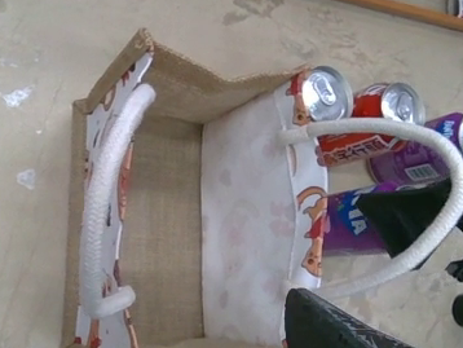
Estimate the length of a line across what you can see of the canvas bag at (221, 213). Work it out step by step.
Physical size ~ 21.1 cm
Edges: (69, 206), (324, 218)
Size in pixels = sqrt((324 - 69)**2 + (218 - 206)**2) = 255 px
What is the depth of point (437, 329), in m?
0.601
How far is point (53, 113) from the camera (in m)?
0.437
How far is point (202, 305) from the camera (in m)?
0.474
